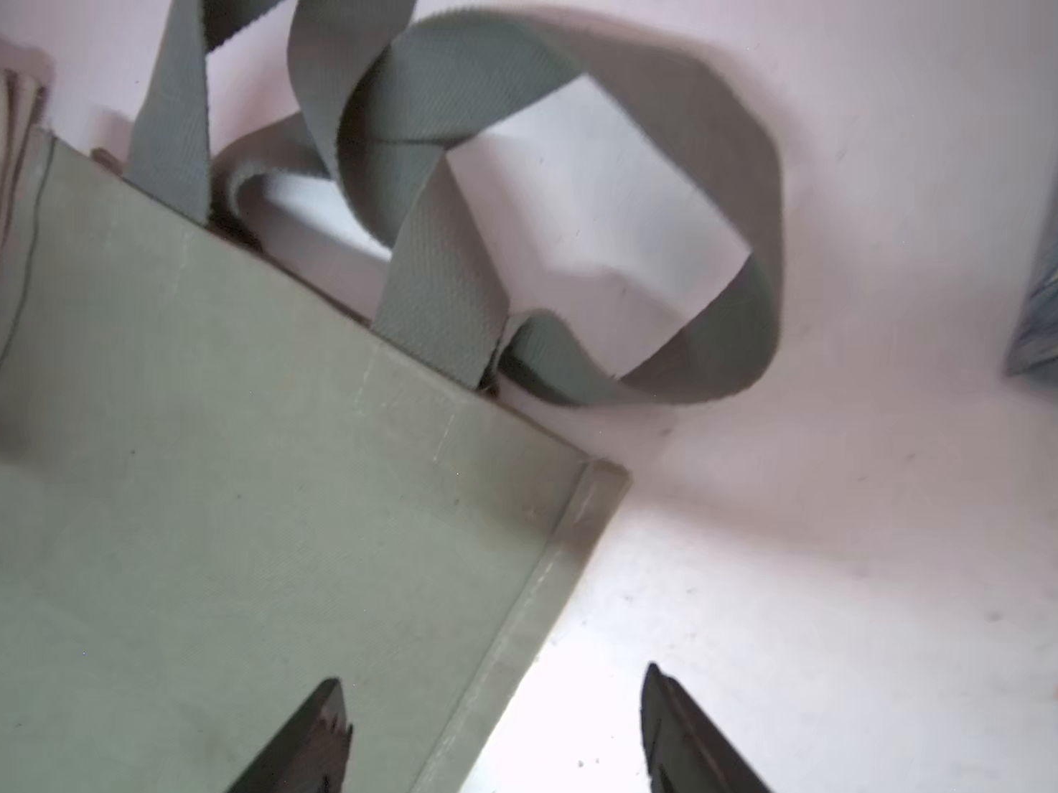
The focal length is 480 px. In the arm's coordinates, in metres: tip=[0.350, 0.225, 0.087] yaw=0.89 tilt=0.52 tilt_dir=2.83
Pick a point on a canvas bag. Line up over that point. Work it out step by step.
Canvas bag: pixel (220, 500)
Spot straight below the gripper: (548, 591)
Offset right in the image ≈ -0.123 m
Offset up in the image ≈ 0.026 m
Image right, in the arm's axes = (cos(yaw), sin(yaw)) = (cos(0.89), sin(0.89)) = (0.629, 0.777)
Image up, in the arm's axes = (-sin(yaw), cos(yaw)) = (-0.777, 0.629)
Move = offset right * image right + offset up * image up = -0.123 * (0.629, 0.777) + 0.026 * (-0.777, 0.629) = (-0.098, -0.079) m
Goal = tip + move = (0.350, 0.225) + (-0.098, -0.079) = (0.252, 0.146) m
Length of the move = sqrt((-0.098)^2 + (-0.079)^2) = 0.126 m
Lined up before the move (within 0.02 m)? 0.126 >= 0.02, so no
